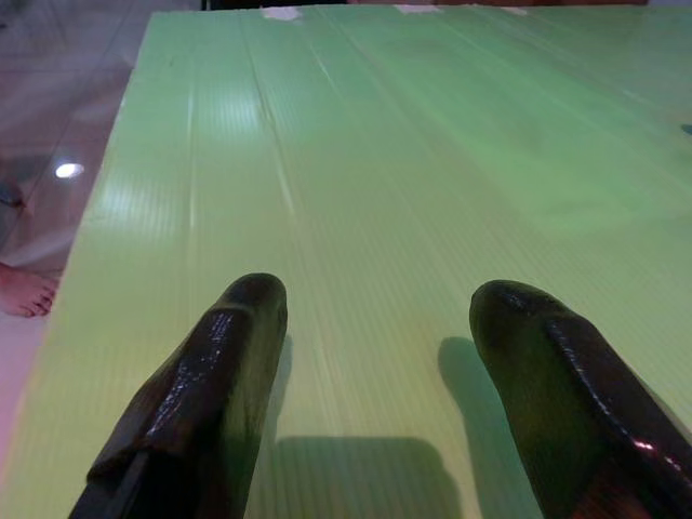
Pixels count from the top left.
is the camera less than 5cm away from point (62, 456)
Return a boolean.
false
Next: point (426, 31) or point (307, 260), which is closer to the camera?
point (307, 260)
how far is it point (278, 23) to point (307, 260)
Answer in centimetres.
about 34cm
